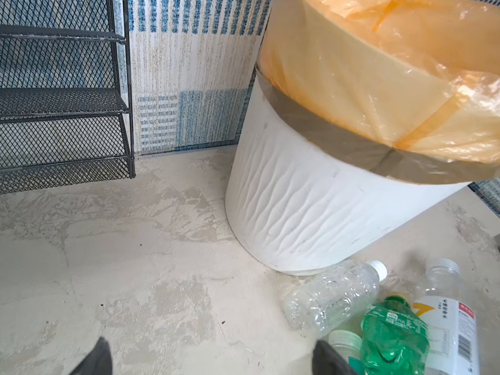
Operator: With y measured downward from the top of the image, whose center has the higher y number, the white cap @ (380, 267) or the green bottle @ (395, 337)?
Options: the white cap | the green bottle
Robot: the green bottle
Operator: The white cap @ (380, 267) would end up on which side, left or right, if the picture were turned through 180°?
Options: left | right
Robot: left
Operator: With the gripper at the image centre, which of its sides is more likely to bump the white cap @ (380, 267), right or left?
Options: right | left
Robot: right
